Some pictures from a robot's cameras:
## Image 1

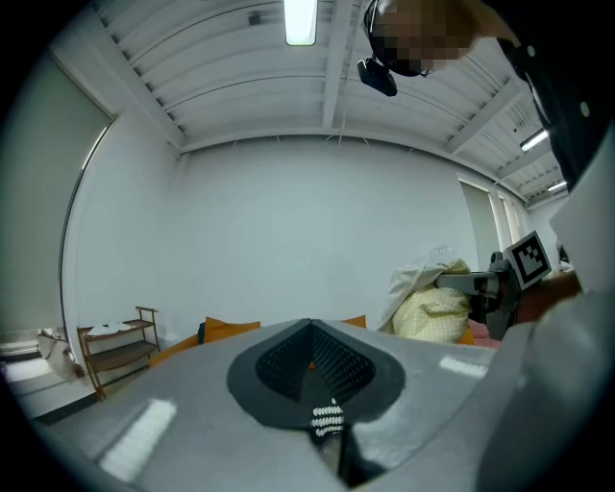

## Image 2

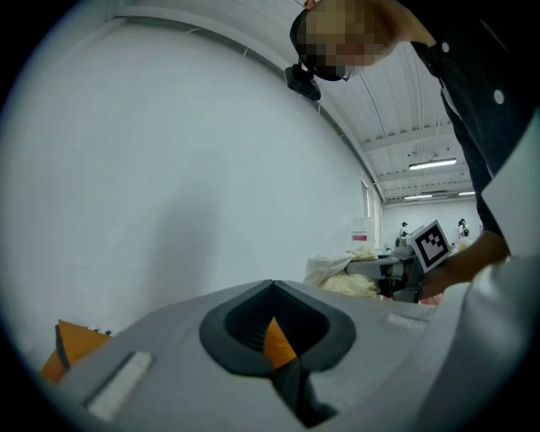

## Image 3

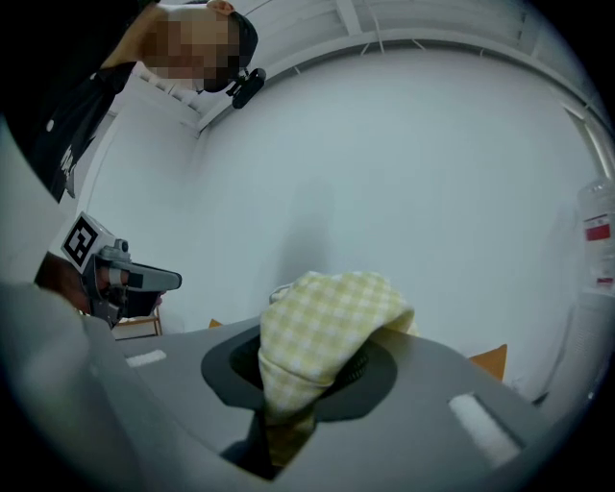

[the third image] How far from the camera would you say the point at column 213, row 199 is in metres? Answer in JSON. {"answer_m": 1.01}
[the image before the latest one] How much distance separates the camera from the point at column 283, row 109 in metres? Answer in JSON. {"answer_m": 0.88}
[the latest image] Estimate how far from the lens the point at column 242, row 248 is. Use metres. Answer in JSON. {"answer_m": 0.82}
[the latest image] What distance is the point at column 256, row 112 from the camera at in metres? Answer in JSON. {"answer_m": 0.95}
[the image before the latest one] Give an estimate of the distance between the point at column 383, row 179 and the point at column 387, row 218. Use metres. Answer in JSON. {"answer_m": 2.01}
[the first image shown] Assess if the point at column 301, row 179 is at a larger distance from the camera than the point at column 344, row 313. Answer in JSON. {"answer": true}
